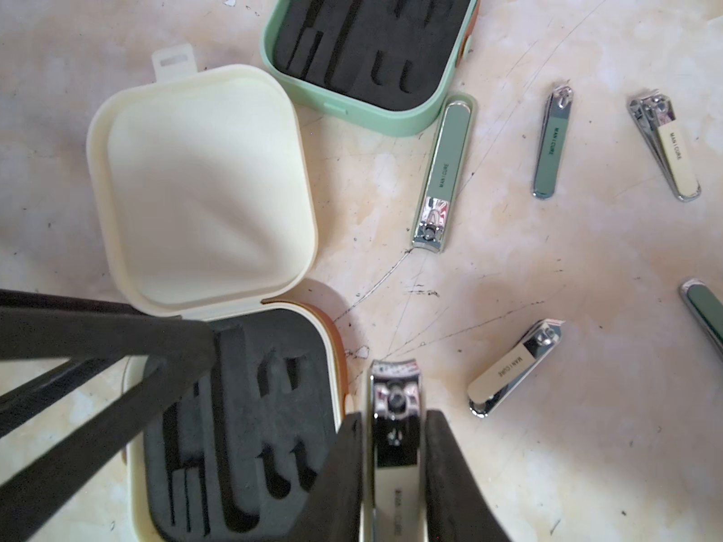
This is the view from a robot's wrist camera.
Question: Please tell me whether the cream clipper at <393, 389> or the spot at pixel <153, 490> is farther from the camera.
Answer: My answer is the spot at pixel <153, 490>.

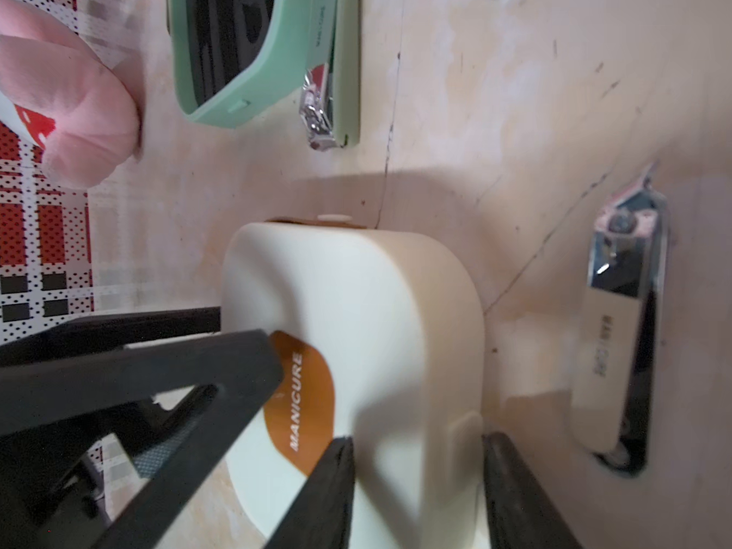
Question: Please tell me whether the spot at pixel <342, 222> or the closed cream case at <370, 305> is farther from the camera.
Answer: My answer is the spot at pixel <342, 222>.

